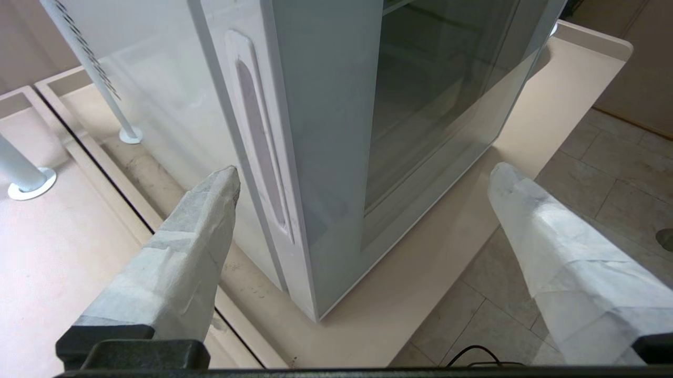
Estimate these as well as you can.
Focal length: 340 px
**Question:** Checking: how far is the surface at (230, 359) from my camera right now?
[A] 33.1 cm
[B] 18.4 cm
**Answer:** [A]

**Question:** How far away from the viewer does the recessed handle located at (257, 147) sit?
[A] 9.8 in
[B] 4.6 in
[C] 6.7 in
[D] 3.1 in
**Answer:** [C]

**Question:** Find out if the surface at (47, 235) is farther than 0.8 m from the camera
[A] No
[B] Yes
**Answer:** [A]

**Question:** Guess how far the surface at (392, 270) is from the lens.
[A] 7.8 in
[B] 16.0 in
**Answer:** [B]

